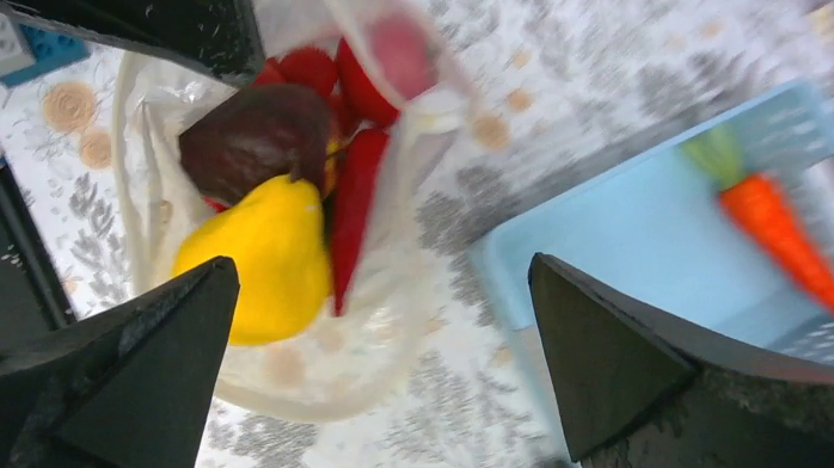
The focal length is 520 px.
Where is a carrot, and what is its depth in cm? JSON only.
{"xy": [750, 198], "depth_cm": 42.0}
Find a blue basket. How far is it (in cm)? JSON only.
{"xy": [635, 226], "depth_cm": 44.2}
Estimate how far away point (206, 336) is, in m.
0.123
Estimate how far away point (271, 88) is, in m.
0.279
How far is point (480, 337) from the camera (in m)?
0.410
